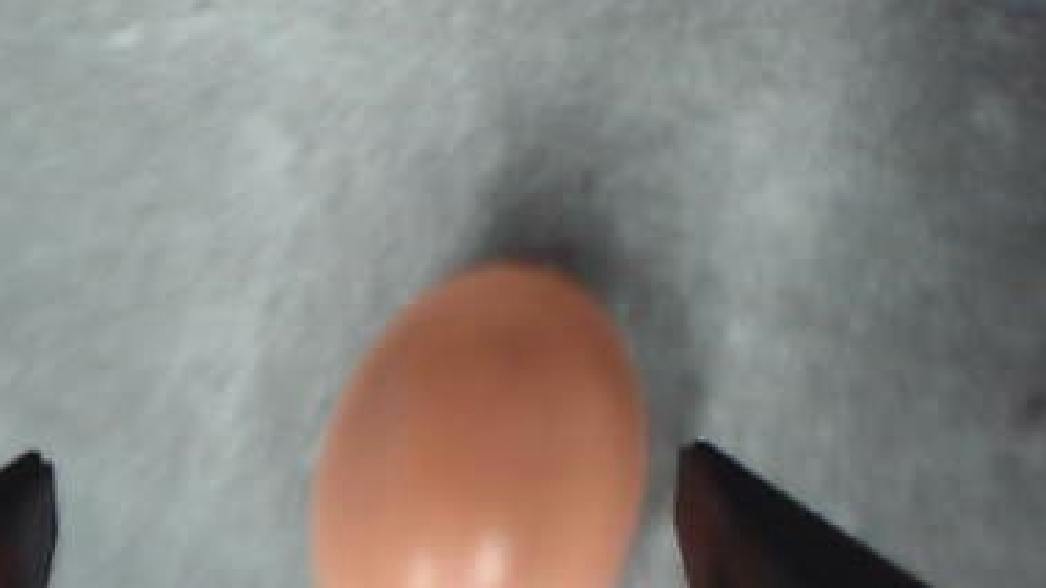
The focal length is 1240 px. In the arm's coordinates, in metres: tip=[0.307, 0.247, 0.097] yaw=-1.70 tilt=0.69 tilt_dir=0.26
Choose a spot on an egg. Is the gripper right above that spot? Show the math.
Egg: at (487, 443)
Spot straight below the gripper: (450, 495)
Gap right in the image ≈ 0.004 m
Gap up in the image ≈ 0.007 m
Image right, in the arm's axes = (cos(yaw), sin(yaw)) = (cos(-1.70), sin(-1.70)) = (-0.129, -0.992)
Image up, in the arm's axes = (-sin(yaw), cos(yaw)) = (0.992, -0.129)
Move = gap right × image right + gap up × image up = 0.004 × (-0.129, -0.992) + 0.007 × (0.992, -0.129) = (0.006, -0.005) m
New position = tip + move = (0.307, 0.247) + (0.006, -0.005) = (0.313, 0.242) m
Length of the move = √(0.006² + (-0.005)²) = 0.008 m
Lined up (within 0.02 m)? 0.008 < 0.02, so yes
